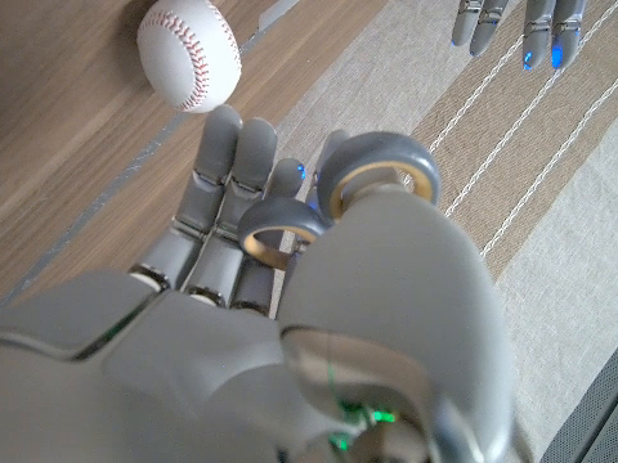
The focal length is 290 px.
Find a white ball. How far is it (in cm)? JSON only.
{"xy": [188, 49], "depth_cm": 18.7}
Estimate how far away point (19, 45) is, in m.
0.161
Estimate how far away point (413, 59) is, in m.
0.628
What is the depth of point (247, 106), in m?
0.437
